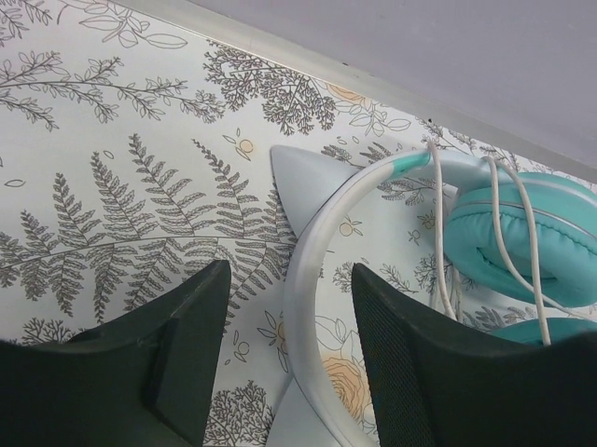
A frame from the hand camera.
Operator: do i go right to grab the ear cup located at 564,218?
Robot: Yes.
Operator: From the fingertips, how far forward (along the gripper axis) is the ear cup located at 564,218?
Robot: Approximately 3.3 cm.
